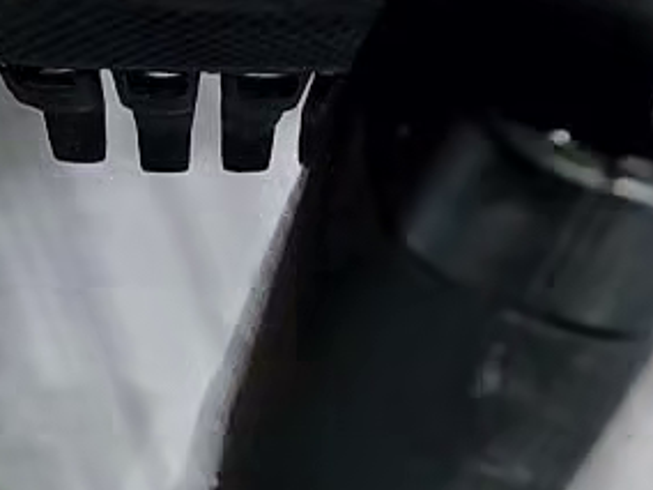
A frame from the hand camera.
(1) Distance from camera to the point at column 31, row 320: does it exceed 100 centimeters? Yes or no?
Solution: No
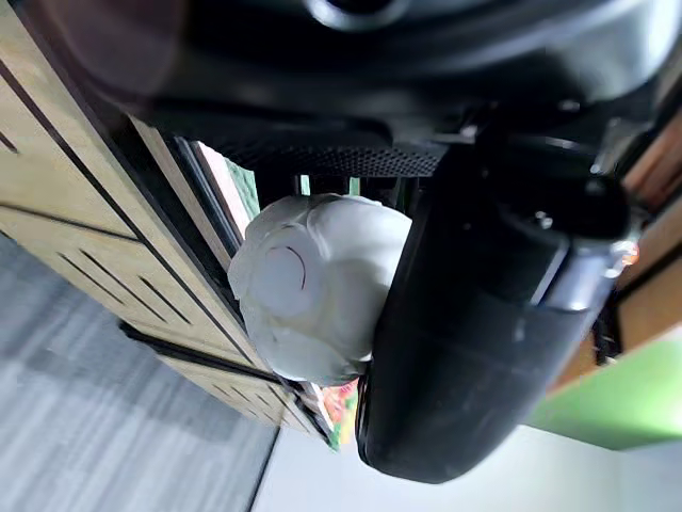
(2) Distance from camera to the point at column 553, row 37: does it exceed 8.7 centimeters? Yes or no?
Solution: No
